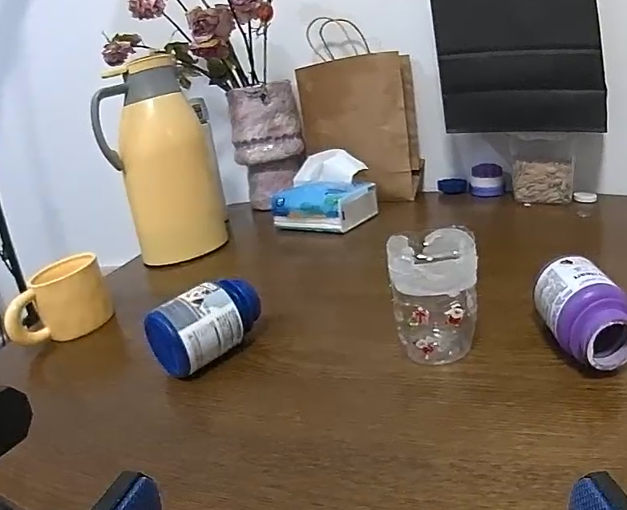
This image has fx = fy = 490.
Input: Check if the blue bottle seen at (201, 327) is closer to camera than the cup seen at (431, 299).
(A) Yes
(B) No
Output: (B)
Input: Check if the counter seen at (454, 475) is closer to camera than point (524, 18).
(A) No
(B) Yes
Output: (B)
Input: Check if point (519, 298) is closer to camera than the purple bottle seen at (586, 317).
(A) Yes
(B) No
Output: (B)
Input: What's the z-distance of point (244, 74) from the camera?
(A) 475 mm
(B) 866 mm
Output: (B)
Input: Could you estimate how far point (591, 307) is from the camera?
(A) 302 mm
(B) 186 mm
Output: (A)
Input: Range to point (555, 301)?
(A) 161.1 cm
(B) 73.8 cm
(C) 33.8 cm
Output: (C)
